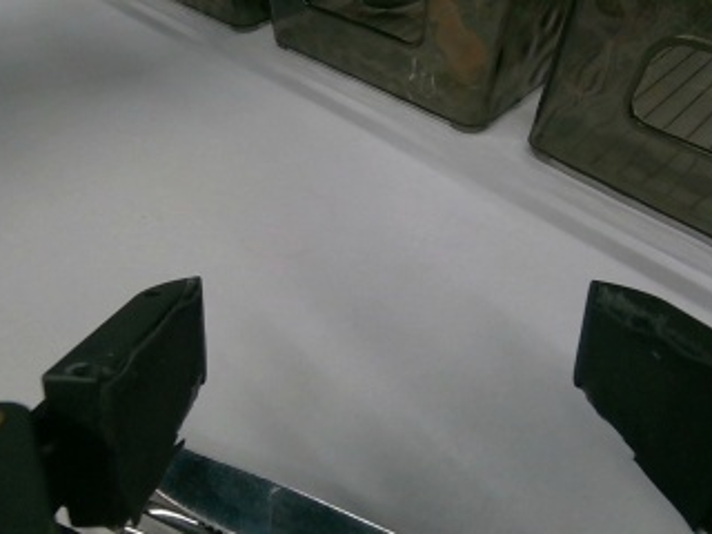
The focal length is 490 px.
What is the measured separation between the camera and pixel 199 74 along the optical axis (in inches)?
10.78

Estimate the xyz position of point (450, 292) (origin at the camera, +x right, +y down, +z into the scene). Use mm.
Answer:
(33, 9, 169)

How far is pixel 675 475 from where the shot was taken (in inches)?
2.86

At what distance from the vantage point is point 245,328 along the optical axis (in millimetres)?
161

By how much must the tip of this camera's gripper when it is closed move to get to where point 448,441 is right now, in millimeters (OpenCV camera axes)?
(20, 42, 23)

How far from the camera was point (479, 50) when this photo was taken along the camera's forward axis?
0.657ft

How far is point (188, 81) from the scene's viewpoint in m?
0.269

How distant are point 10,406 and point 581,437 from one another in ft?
0.442

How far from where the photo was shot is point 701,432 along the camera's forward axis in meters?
0.068

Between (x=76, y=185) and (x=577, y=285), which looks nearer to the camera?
(x=577, y=285)

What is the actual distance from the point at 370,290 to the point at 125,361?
0.368 feet

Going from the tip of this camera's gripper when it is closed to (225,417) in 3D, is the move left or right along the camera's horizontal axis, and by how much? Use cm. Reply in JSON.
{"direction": "left", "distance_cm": 4.4}

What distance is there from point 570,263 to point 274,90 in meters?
0.174

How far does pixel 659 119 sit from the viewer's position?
22.9cm

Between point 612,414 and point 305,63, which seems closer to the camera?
point 612,414

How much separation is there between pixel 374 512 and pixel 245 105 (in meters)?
0.203

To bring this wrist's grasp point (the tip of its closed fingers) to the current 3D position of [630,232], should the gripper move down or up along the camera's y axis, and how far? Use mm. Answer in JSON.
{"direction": "up", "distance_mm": 20}

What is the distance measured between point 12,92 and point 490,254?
280 mm

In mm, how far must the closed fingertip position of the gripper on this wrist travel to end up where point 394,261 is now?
67

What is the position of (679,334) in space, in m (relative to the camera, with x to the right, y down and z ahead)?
(0.049, 0.010, 0.074)

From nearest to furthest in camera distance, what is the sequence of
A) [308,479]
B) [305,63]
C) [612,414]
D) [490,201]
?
[612,414]
[308,479]
[490,201]
[305,63]

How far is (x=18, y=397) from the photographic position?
0.146 m

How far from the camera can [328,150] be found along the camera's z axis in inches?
8.76

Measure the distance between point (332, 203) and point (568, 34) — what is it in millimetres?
107

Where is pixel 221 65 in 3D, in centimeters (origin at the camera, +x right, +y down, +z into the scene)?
(-7.8, -11.7, 27.9)

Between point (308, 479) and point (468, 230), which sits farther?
point (468, 230)

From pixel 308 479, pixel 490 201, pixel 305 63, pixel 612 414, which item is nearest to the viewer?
pixel 612 414
